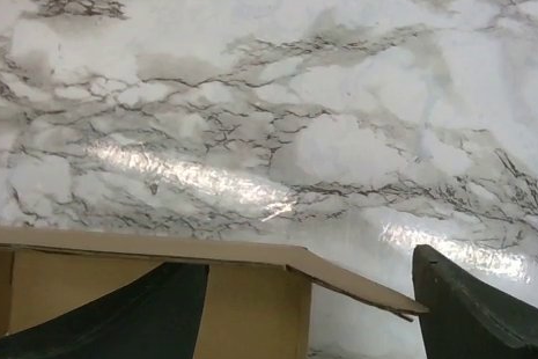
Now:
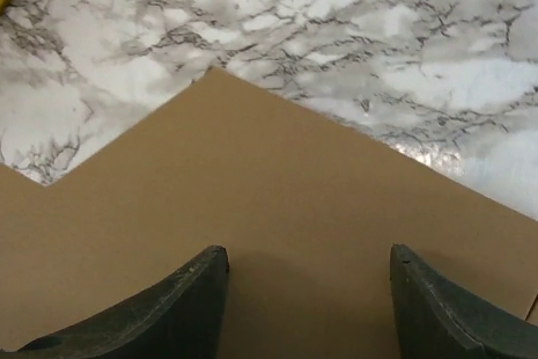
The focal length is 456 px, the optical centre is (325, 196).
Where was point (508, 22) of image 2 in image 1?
[272, 150]
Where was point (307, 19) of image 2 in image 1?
[116, 102]
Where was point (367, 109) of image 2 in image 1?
[154, 192]
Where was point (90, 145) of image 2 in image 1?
out of view
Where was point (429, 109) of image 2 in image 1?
[204, 203]
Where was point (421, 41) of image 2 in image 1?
[207, 147]
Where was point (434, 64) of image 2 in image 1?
[214, 168]
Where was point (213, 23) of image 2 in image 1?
[25, 79]
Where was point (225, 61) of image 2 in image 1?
[30, 118]
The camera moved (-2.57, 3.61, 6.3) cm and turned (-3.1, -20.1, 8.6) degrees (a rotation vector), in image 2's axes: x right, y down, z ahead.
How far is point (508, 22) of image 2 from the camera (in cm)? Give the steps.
Match in image 1: (272, 150)
Lens distortion: small
Without the rotation = (272, 150) rotated by (3.1, 20.1, -8.6) degrees = (425, 120)
Shift in y = 120 − 22 = 98 px
Pixels from centre = 120 − 196 = -76 px
Depth = (focal length × move down − pixels from centre × move ahead) ÷ shift = (456 × 3.61 − (-76) × 6.3) ÷ 98 = (1646.16 − (-478.8)) ÷ 98 = 2124.96 ÷ 98 = 21.7 cm
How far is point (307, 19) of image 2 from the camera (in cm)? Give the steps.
Match in image 1: (116, 102)
Lens distortion: small
Without the rotation = (116, 102) rotated by (3.1, 20.1, -8.6) degrees = (275, 104)
Shift in y = 104 − 19 = 85 px
Pixels from centre = 104 − 196 = -92 px
Depth = (focal length × move down − pixels from centre × move ahead) ÷ shift = (456 × 3.61 − (-92) × 6.3) ÷ 85 = (1646.16 − (-579.6)) ÷ 85 = 2225.76 ÷ 85 = 26.2 cm
